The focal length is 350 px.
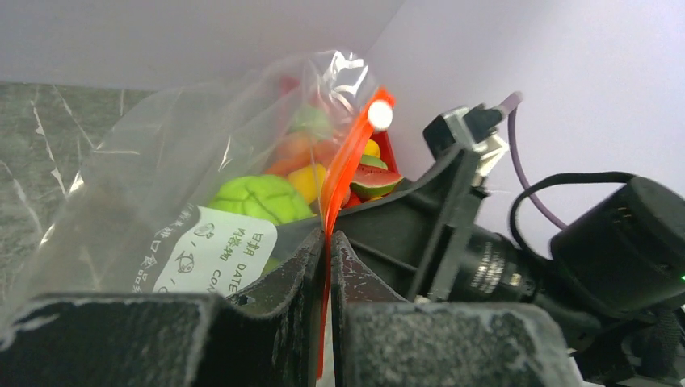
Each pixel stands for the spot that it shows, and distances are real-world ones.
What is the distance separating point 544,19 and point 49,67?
80.2 cm

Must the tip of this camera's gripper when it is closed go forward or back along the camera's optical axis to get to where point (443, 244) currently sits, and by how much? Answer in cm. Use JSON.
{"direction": "forward", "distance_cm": 3.8}

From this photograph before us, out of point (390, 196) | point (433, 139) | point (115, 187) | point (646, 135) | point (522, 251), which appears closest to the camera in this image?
point (390, 196)

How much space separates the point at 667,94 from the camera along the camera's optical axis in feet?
1.741

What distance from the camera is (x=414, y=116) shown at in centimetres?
81.8

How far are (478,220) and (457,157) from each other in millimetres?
616

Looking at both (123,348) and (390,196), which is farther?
(390,196)

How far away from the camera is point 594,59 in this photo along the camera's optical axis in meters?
0.581

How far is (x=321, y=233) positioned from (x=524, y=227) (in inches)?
26.74

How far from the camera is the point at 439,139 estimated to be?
0.864 ft

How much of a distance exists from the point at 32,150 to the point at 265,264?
467mm

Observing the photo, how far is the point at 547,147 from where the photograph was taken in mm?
649

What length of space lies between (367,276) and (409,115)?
2.557 ft

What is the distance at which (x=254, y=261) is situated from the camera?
0.153 meters

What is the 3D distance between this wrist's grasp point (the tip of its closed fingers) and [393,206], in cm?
5.6

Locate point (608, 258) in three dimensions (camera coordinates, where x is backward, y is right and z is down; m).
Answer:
(-0.180, 0.139, 0.033)

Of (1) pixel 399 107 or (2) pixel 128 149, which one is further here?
(1) pixel 399 107

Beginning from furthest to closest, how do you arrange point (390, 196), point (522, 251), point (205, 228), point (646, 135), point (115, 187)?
point (646, 135) → point (115, 187) → point (522, 251) → point (390, 196) → point (205, 228)

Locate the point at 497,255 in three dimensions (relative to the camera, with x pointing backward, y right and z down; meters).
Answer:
(-0.211, 0.095, 0.037)

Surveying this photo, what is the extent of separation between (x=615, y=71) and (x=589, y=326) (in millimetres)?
545

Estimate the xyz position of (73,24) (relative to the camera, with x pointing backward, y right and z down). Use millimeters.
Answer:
(-464, -361, -231)

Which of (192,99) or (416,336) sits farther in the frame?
(192,99)

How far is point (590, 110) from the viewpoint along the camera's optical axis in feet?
1.956

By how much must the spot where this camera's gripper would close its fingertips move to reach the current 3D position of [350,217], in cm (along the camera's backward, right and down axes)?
(-4.0, 1.1, -0.6)

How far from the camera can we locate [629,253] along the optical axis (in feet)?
0.563

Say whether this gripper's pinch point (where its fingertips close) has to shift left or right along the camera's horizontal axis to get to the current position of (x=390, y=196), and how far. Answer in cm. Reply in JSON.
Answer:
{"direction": "right", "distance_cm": 3.2}

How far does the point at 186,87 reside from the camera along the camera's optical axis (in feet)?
2.122
